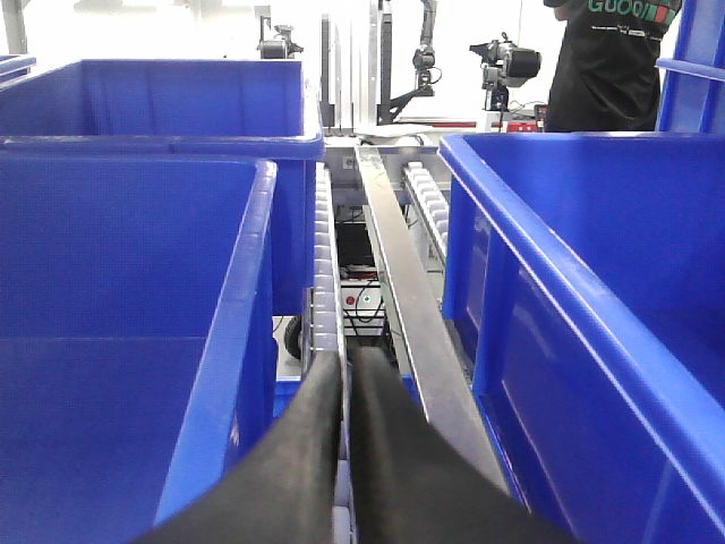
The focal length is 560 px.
> how far is it the surface at (117, 382) to the surface at (660, 422)
37.5 cm.
> By what amount is the surface at (88, 314) deeper than the surface at (438, 494)?
39.7 cm.
> What's the camera's distance to the surface at (92, 399)?
40.9 cm.
> The surface at (203, 443) is how far from the camera?
15.5 cm.
> how far the surface at (438, 494) from the surface at (92, 399)
40.3 cm.
> If I drew a straight line from the surface at (88, 314) to the surface at (548, 145), how long would it be?
40.6 cm.
> In this picture, how far from the camera is the surface at (117, 382)?
42.5 cm.
